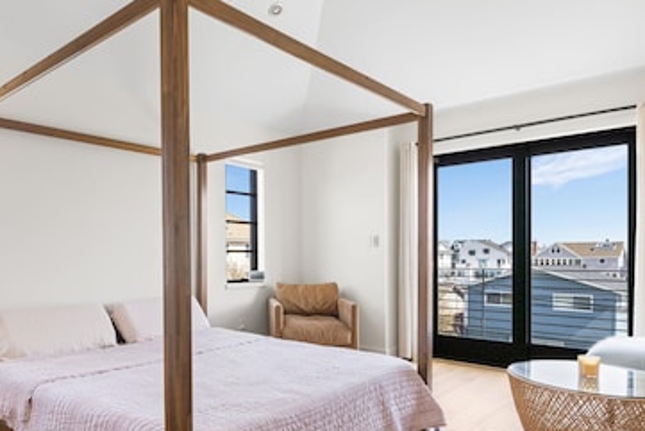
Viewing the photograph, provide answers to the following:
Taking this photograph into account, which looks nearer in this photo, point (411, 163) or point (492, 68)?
point (492, 68)

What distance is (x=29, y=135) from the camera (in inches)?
125

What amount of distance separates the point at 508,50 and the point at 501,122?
86cm

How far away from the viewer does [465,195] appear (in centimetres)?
509

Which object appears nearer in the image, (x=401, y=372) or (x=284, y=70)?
(x=401, y=372)

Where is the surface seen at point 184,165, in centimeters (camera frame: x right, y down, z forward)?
(-48, -17, 162)

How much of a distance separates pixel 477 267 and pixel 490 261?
0.13 meters

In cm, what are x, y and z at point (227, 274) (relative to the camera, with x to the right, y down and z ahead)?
(-101, 63, 482)

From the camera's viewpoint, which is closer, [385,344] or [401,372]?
[401,372]

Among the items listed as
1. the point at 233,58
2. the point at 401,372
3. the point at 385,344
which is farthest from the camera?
the point at 385,344

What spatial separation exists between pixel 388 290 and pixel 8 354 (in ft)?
11.7

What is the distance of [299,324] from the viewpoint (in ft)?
15.2

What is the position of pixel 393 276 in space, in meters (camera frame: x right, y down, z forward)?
(0.72, 0.67, 5.18)

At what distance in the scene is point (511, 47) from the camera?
4073mm

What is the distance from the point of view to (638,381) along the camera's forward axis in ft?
9.11

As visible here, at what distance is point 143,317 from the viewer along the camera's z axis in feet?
11.4

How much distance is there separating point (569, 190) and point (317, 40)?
2.56 meters

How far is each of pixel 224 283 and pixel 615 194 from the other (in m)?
3.48

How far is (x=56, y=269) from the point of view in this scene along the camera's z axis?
3246 millimetres

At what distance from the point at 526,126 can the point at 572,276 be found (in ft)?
4.56

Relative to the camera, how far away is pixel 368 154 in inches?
207

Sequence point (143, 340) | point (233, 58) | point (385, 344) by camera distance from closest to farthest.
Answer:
point (143, 340) < point (233, 58) < point (385, 344)

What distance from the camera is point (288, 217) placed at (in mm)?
5506
